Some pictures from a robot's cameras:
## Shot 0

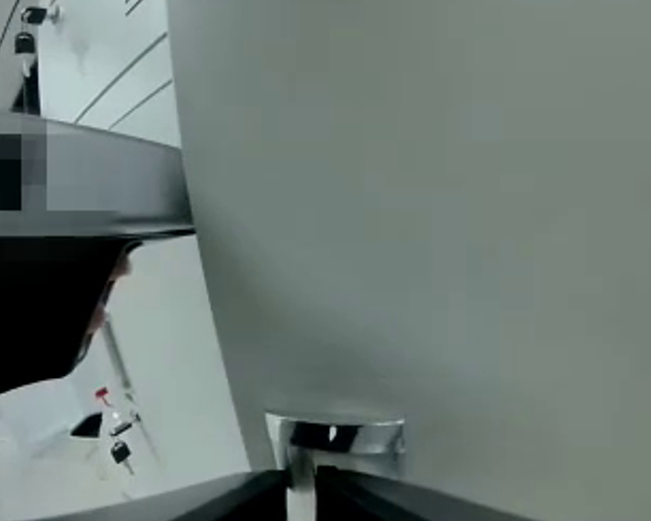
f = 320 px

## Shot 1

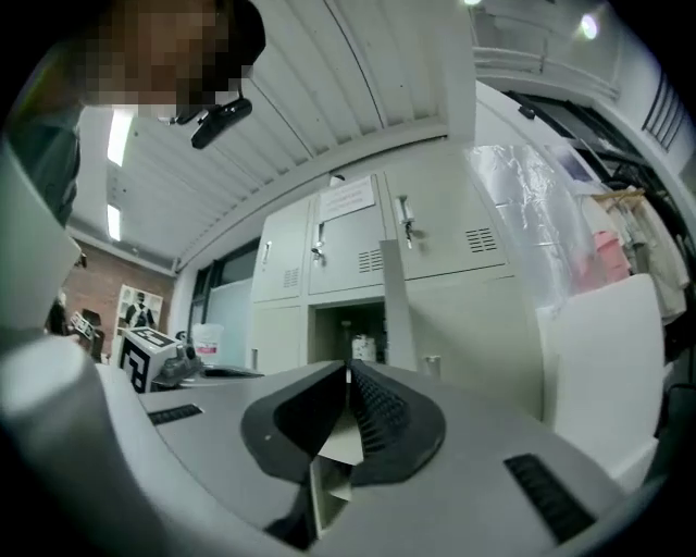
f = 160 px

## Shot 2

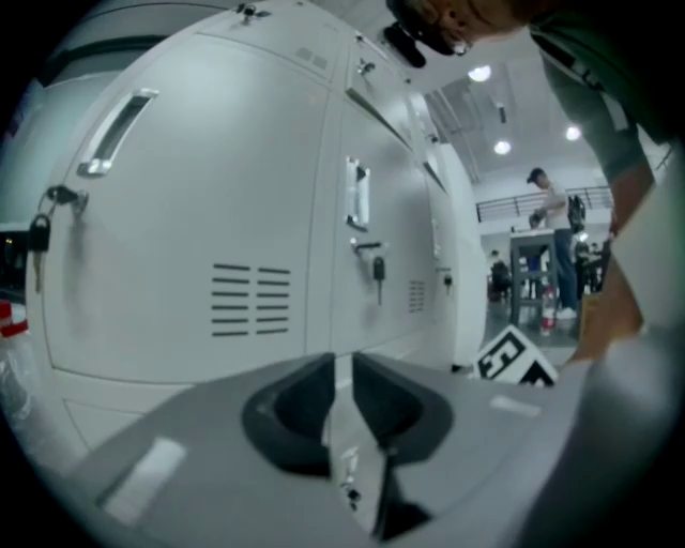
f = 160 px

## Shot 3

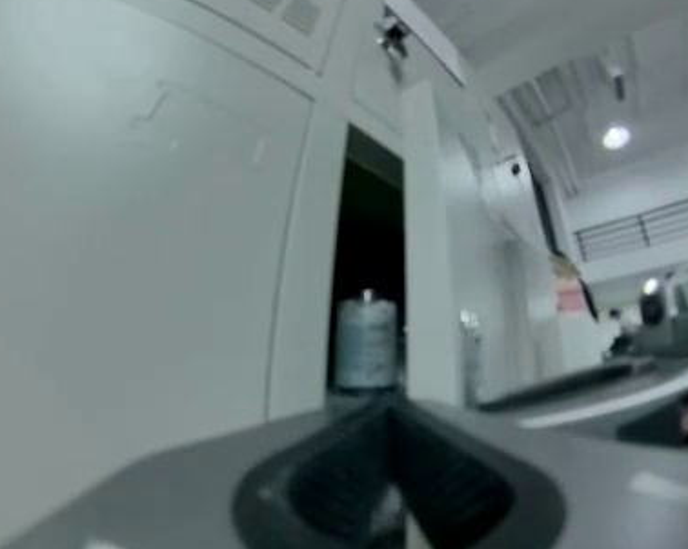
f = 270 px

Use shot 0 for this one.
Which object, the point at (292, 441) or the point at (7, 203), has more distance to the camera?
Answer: the point at (292, 441)
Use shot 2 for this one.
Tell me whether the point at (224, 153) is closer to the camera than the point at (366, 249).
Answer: yes
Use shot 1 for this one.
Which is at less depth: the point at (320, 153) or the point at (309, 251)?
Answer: the point at (309, 251)
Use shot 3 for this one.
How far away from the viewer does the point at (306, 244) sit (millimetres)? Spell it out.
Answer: one hundred forty-nine millimetres
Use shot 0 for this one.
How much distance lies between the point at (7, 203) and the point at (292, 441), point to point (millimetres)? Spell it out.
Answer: one hundred ten millimetres
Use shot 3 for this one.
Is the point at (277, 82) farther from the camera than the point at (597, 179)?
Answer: no
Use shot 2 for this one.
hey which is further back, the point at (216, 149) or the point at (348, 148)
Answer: the point at (348, 148)
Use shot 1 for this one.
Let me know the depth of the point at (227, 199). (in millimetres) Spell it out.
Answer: one thousand eight hundred twenty-seven millimetres
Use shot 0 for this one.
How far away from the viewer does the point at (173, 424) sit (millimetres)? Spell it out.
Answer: two hundred sixty-three millimetres
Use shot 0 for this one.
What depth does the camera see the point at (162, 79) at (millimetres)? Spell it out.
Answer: one hundred sixty-eight millimetres
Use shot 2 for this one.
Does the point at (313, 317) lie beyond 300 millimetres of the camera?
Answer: no
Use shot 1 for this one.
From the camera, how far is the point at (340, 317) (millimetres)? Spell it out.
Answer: five hundred eighty-nine millimetres
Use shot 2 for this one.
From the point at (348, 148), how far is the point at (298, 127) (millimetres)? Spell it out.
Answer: eighty-three millimetres
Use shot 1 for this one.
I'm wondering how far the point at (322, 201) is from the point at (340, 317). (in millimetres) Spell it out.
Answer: four hundred forty-eight millimetres
